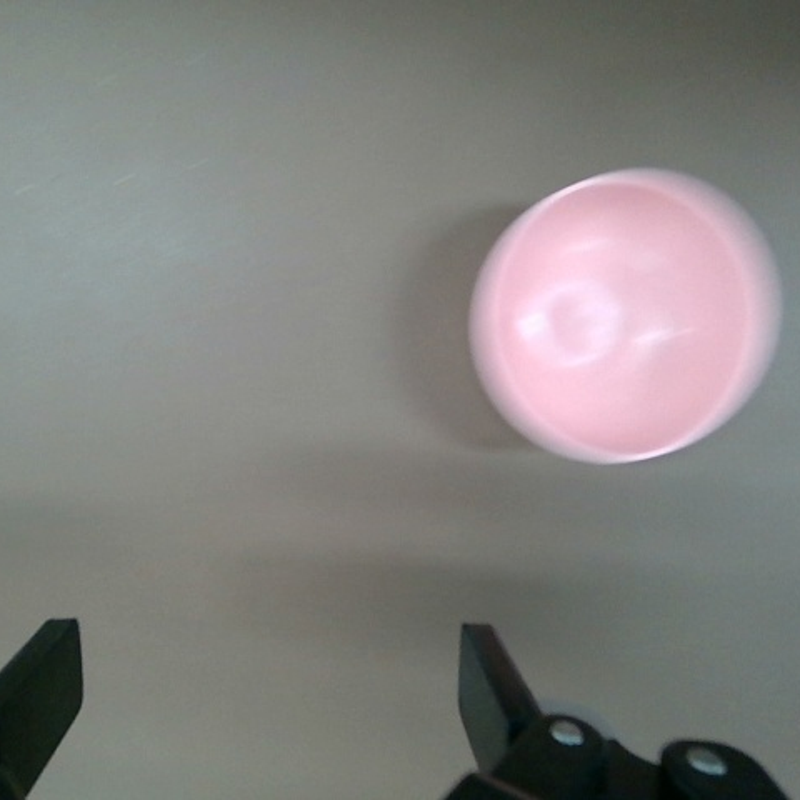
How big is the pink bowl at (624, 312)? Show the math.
Actual size ≈ 13.5 cm
Edge pixels: (580, 182), (670, 450)
Size in pixels = √((670 − 580)² + (450 − 182)²) = 283 px
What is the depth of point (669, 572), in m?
0.369
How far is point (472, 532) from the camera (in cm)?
36.9
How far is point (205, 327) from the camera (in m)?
0.363
